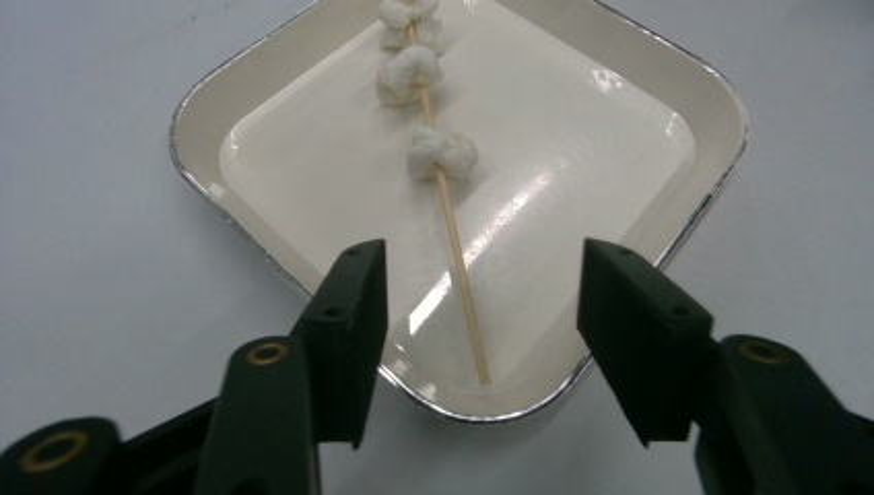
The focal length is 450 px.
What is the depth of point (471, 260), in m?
0.143
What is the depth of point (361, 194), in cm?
15.3
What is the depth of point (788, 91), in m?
0.177
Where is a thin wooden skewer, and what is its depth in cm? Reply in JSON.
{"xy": [411, 29], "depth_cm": 18.2}
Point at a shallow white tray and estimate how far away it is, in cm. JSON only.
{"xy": [602, 118], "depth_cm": 16.7}
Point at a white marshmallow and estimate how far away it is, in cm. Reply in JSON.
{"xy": [442, 149], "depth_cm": 14.9}
